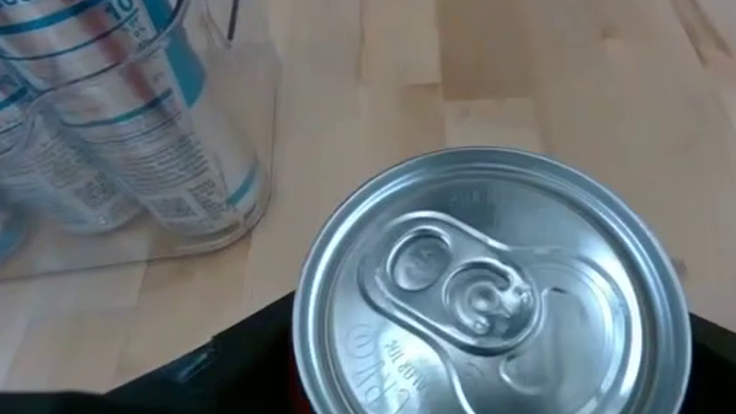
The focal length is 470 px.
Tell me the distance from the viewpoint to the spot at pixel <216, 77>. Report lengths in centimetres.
18.0 centimetres.
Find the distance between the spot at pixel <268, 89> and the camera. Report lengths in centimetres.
27.1 centimetres.
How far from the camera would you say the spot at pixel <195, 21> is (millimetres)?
165 millimetres.
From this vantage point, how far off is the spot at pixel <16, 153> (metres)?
0.178 metres.
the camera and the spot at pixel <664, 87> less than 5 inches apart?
No.
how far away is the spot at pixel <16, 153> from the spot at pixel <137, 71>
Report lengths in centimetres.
6.8 centimetres.
